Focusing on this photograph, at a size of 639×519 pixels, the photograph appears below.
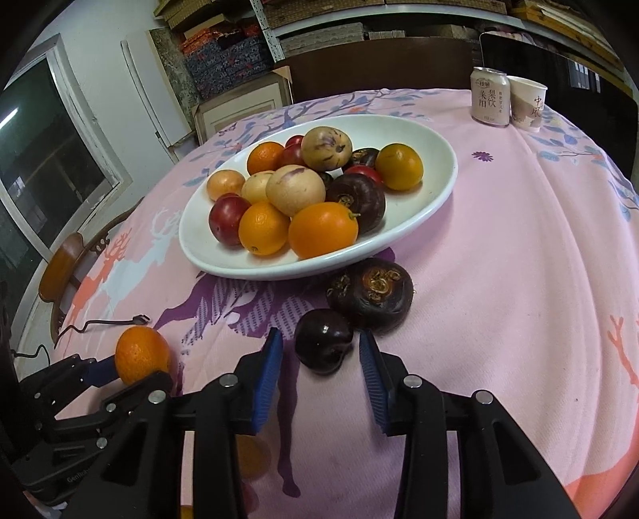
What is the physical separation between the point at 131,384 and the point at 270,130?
43.4 cm

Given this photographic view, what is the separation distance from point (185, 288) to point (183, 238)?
46 millimetres

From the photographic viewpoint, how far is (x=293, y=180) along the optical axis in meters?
0.142

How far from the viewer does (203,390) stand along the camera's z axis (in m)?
0.070

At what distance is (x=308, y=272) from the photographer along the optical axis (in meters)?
0.126

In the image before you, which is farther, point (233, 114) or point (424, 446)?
point (233, 114)

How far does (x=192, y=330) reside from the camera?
0.165 meters

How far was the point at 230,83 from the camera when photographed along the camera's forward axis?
3.352 ft

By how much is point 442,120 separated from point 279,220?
1.022 ft

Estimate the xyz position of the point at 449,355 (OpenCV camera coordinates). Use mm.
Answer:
(66, 43, 110)

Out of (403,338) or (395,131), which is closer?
(403,338)

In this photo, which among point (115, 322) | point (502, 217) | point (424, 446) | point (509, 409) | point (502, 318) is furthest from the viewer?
point (115, 322)

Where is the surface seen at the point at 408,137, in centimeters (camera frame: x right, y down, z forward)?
(9.0, -13.9, 21.4)

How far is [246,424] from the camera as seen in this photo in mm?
63

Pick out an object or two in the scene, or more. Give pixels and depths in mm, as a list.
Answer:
- big dark fruit (372, 295): 120 mm
- white plate (435, 159): 174 mm
- dark plum (324, 339): 112 mm

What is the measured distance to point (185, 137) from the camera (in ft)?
3.782

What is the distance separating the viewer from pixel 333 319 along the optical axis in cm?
11.7

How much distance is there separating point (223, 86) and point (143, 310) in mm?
1463
